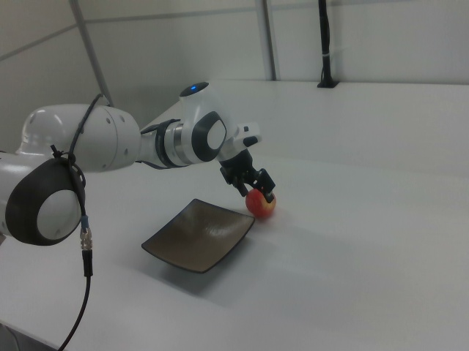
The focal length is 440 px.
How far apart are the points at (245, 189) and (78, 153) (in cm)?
59.1
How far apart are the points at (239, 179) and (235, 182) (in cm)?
1.6
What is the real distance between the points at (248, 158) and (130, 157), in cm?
38.2
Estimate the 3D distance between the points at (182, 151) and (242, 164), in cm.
18.5
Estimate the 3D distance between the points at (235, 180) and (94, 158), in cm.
49.0
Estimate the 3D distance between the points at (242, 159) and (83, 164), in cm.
44.6
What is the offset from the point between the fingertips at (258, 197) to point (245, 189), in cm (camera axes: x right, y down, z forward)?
-3.1, -1.8, 2.8
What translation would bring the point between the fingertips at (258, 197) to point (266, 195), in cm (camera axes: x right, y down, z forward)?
1.7, -0.6, -5.3
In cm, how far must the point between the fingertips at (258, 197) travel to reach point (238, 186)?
5.8
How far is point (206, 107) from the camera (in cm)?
92.8
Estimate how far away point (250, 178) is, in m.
1.07
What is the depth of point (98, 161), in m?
0.68
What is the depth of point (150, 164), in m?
0.96
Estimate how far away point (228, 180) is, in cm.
115.0
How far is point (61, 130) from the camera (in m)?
0.62
